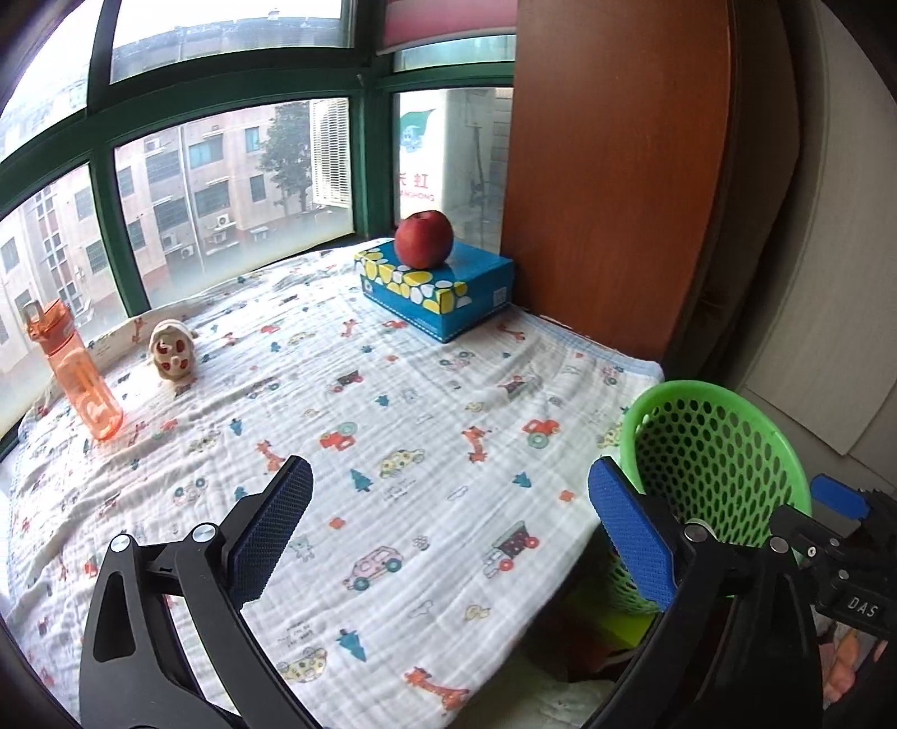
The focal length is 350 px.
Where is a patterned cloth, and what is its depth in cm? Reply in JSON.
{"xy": [449, 515], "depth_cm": 28.6}
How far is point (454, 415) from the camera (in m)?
0.384
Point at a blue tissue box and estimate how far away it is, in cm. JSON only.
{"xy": [447, 299], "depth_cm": 44.3}
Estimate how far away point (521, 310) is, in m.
0.554
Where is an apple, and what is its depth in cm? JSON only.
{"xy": [425, 236], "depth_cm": 45.5}
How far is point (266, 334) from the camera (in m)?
0.511
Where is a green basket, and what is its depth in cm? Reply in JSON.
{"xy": [696, 446], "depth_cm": 37.5}
